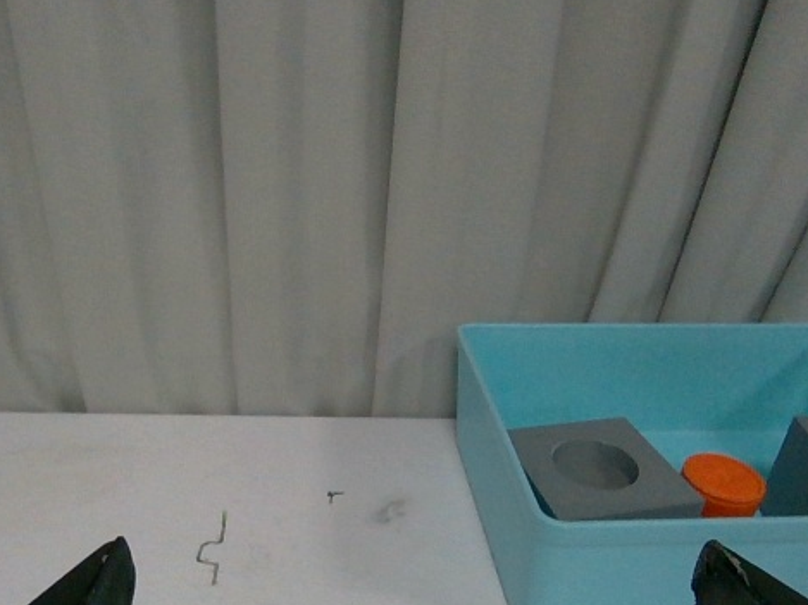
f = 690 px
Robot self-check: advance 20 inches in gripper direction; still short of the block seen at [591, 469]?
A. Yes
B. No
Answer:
B.
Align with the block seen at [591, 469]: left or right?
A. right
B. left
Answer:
A.
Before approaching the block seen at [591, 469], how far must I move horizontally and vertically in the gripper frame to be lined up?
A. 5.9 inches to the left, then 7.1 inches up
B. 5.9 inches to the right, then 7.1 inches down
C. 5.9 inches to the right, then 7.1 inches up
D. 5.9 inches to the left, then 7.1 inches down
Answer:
B.
